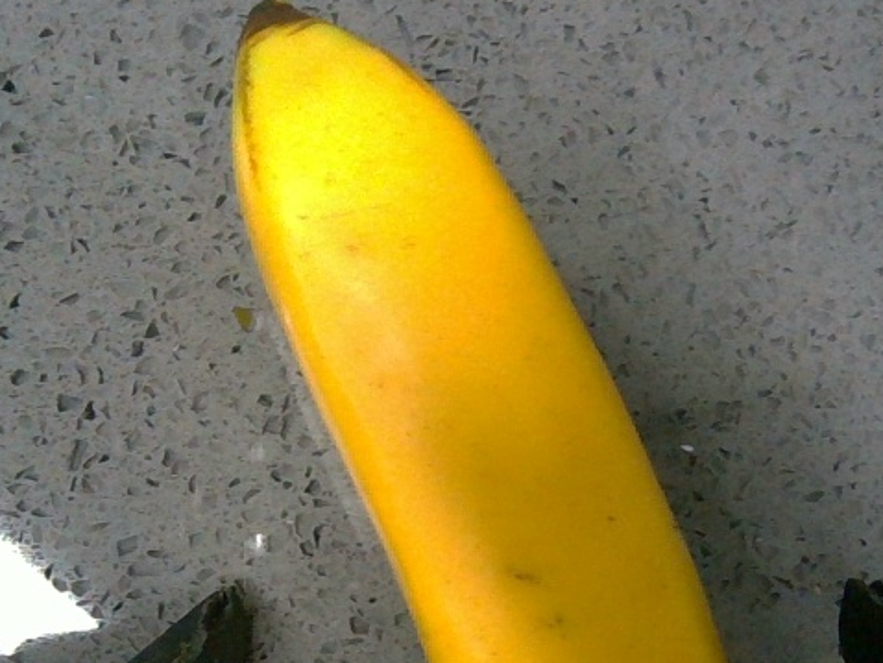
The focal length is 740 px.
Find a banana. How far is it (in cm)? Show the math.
Location: (479, 486)
Opposite edges: (361, 493), (622, 400)
Size in pixels = sqrt((622 - 361)**2 + (493 - 400)**2) = 277 px
Actual size ~ 3.2 cm
Distance = focal length * actual size / size in pixels = 740 * 3.2 / 277 = 8.5 cm
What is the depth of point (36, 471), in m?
0.102
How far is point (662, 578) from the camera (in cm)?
8.1
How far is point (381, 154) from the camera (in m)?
0.082
